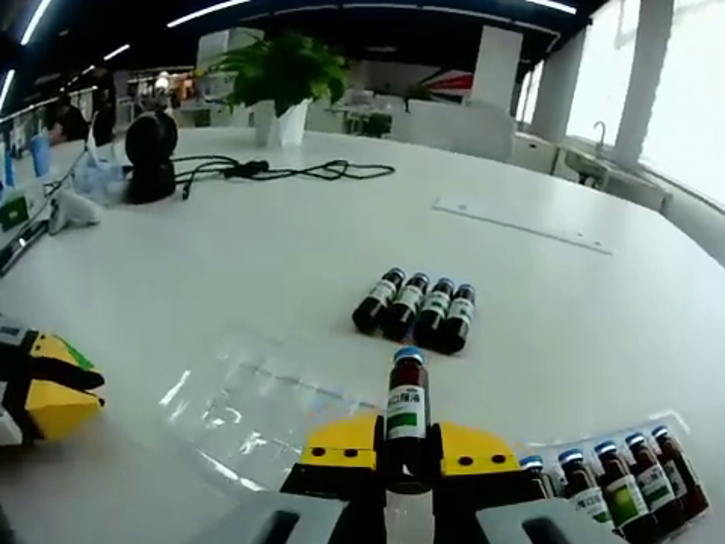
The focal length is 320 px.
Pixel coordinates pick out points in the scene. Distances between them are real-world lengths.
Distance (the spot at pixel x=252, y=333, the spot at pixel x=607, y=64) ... 4.07 meters
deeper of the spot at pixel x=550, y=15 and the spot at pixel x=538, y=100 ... The spot at pixel x=538, y=100
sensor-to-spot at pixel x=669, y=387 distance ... 0.16 meters
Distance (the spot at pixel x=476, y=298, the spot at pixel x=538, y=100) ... 5.98 meters
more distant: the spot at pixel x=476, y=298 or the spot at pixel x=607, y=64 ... The spot at pixel x=607, y=64
